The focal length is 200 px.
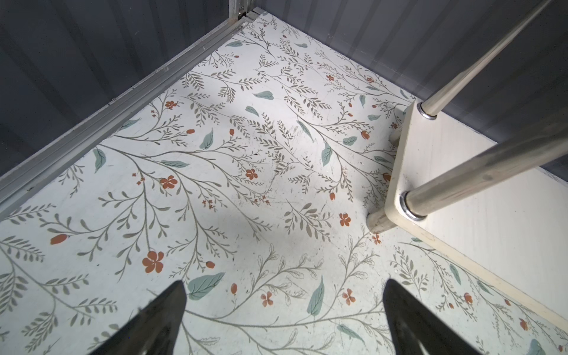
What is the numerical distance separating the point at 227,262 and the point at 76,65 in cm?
28.4

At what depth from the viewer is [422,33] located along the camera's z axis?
379 millimetres

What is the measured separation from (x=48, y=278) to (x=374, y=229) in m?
0.31

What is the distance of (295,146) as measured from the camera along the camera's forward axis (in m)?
0.28

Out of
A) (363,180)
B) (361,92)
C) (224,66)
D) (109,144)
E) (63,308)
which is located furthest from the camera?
(361,92)

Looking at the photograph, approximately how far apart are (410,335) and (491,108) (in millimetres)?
546

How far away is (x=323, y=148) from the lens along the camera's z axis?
0.29 metres

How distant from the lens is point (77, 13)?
0.22 m

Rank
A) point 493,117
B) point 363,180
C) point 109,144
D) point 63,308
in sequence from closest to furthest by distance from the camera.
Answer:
point 63,308
point 109,144
point 363,180
point 493,117

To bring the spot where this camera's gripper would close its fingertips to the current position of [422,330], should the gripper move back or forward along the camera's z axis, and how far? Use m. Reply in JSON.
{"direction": "back", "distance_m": 0.025}

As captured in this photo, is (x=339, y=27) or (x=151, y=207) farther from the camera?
(x=339, y=27)

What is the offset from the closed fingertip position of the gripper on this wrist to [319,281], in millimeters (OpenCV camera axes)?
(37, 52, 116)

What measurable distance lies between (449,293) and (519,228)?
103 millimetres

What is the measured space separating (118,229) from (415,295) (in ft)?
1.05

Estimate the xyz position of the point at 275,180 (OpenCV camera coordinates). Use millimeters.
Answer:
(-11, 4, 250)

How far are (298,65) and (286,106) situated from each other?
0.11m

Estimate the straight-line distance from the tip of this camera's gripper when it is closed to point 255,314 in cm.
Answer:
11.4

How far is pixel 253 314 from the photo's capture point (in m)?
0.18

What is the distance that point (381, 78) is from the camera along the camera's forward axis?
419 millimetres

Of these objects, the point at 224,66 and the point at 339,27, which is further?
the point at 339,27

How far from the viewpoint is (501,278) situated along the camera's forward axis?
189mm

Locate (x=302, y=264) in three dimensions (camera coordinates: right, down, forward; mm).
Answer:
(19, 87, 214)

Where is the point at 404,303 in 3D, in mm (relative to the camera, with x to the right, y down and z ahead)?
(47, 47, 79)

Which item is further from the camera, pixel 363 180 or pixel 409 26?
pixel 409 26

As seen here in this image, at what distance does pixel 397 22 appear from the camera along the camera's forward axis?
38.2 cm

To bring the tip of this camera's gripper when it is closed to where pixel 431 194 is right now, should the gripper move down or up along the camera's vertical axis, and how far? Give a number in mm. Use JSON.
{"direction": "up", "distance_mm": 37}

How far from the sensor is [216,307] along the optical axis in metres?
0.18
